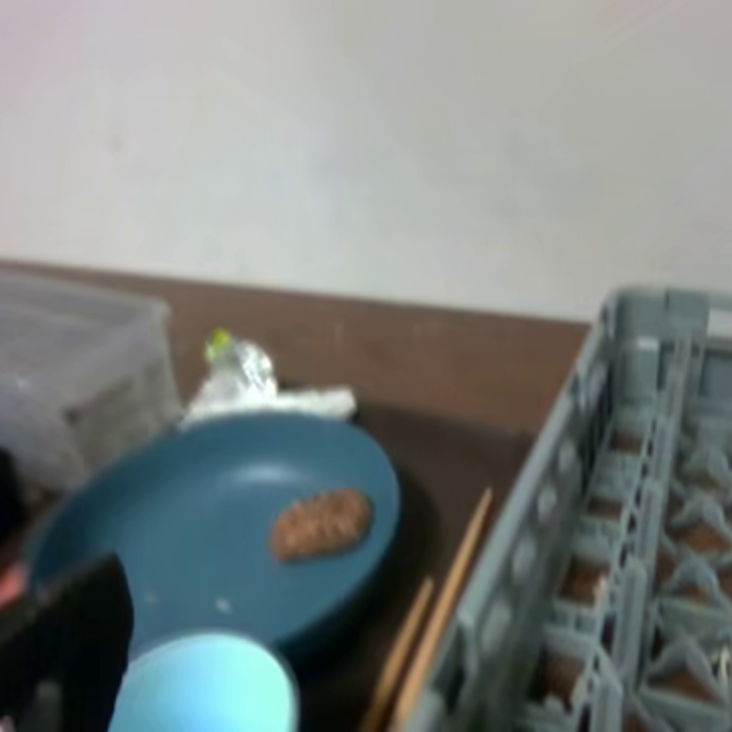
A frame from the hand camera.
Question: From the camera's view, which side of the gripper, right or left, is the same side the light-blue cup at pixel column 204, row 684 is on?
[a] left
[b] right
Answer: [a] left

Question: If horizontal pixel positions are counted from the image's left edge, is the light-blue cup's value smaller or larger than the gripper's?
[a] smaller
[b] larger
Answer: [a] smaller

